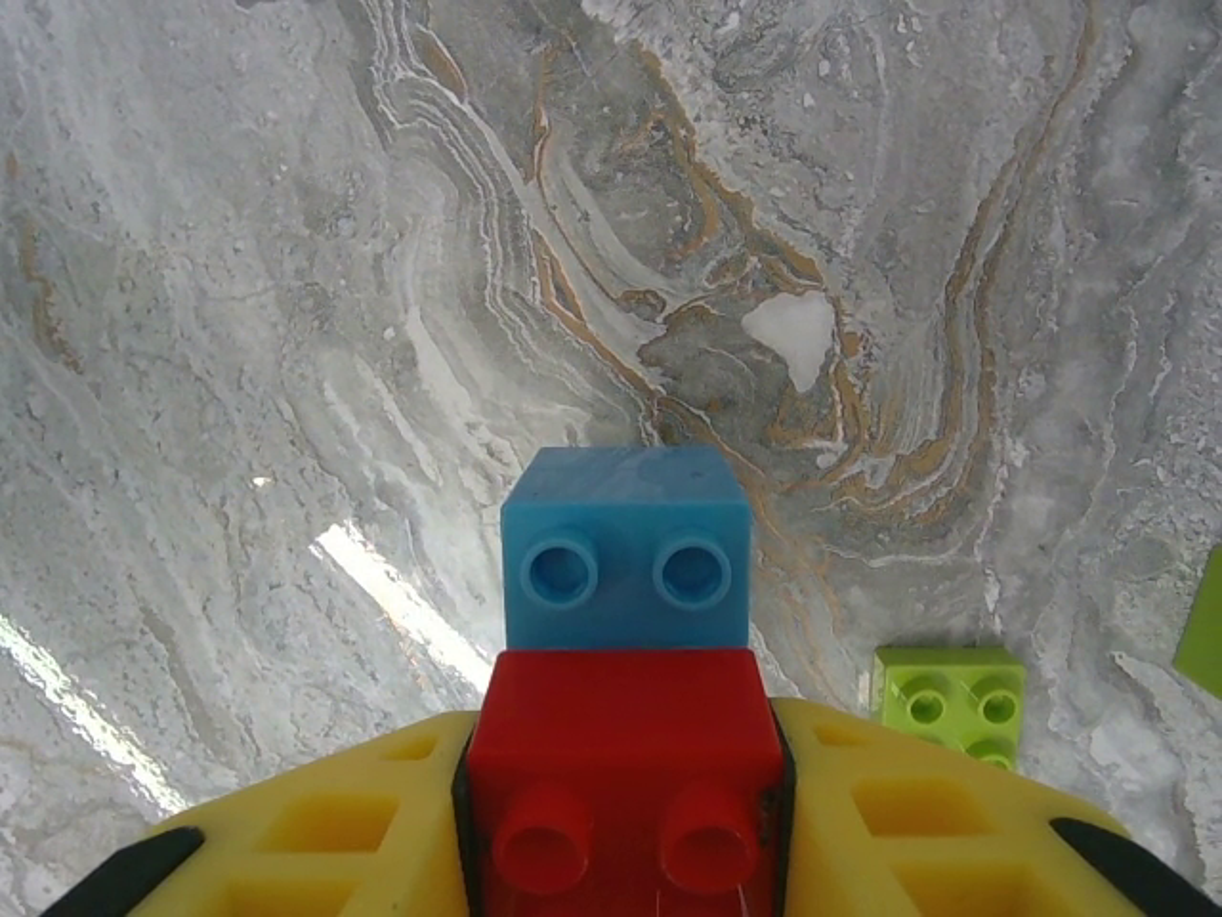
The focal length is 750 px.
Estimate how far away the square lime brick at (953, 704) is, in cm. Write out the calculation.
Actual span ≈ 3.1 cm
Endpoints: (873, 697), (1019, 710)
Span in pixels = √((1019 - 873)² + (710 - 697)²) = 147 px
Distance = focal length · actual span / span in pixels = 750 · 3.1 / 147 = 15.8 cm
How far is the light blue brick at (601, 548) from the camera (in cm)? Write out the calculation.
Actual span ≈ 3.0 cm
Endpoints: (503, 548), (749, 548)
Span in pixels = 749 - 503 = 246 px
Distance = focal length · actual span / span in pixels = 750 · 3.0 / 246 = 9.1 cm
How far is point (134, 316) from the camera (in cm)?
16.7
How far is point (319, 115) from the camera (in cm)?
15.7
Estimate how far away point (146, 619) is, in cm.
18.2
